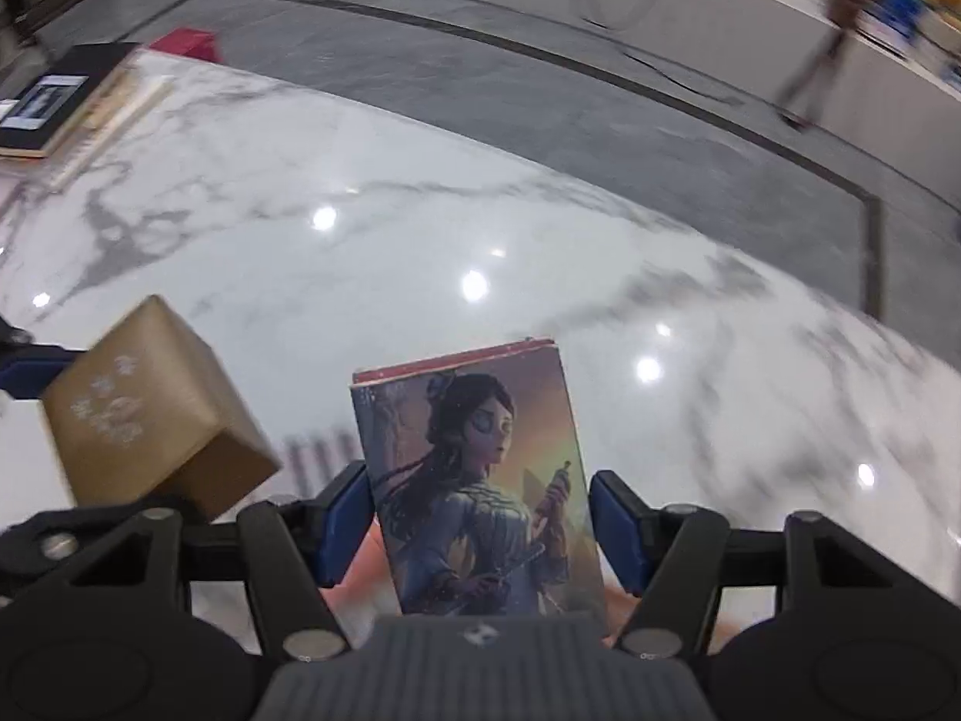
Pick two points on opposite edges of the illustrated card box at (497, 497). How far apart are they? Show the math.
True size ≈ 4.7 cm
Endpoints: (380, 521), (584, 481)
Size in pixels = √((584 − 380)² + (521 − 481)²) = 208 px
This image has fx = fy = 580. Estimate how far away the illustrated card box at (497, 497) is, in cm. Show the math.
Distance from the camera = focal length × true size / size in pixels = 580 × 4.7 / 208 = 13.1 cm
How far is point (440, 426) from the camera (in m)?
0.128
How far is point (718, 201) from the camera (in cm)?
111.4
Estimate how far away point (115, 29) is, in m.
1.532
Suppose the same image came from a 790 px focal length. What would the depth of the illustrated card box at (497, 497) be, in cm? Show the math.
Distance from the camera = focal length × true size / size in pixels = 790 × 4.7 / 208 = 17.9 cm
